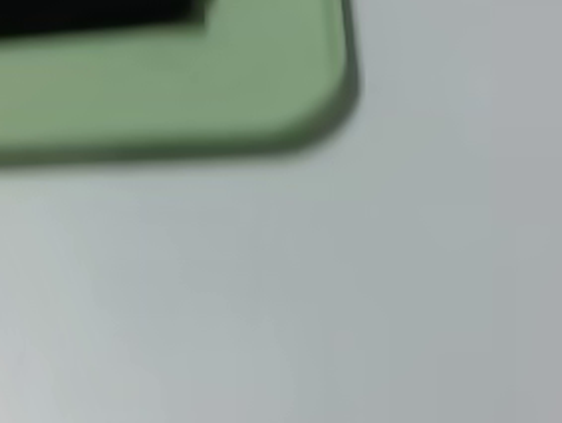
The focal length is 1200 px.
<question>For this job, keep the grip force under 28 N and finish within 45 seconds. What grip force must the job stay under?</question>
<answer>The grip force must stay under 28 N.</answer>
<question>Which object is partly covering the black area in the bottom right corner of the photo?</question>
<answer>None; the black area is at the top left.</answer>
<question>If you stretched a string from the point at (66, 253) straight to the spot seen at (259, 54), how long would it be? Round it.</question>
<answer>About 10cm, straight-line.</answer>
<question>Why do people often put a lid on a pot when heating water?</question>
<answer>A lid traps heat, so the water boils faster.</answer>
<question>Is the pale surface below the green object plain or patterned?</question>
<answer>Plain</answer>
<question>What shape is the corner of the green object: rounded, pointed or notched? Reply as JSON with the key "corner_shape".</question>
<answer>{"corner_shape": "rounded"}</answer>
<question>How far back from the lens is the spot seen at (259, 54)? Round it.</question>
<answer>43cm or so.</answer>
